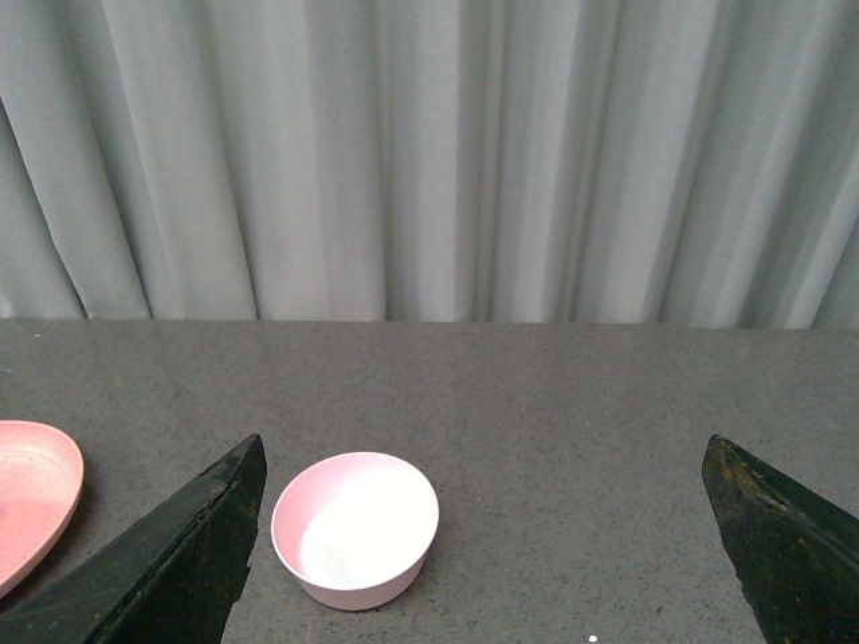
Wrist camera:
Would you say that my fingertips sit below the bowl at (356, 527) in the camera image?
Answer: no
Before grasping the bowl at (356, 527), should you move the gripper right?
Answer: no
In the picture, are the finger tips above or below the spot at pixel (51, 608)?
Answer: above
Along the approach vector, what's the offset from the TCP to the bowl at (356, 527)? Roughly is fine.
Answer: approximately 0.22 m
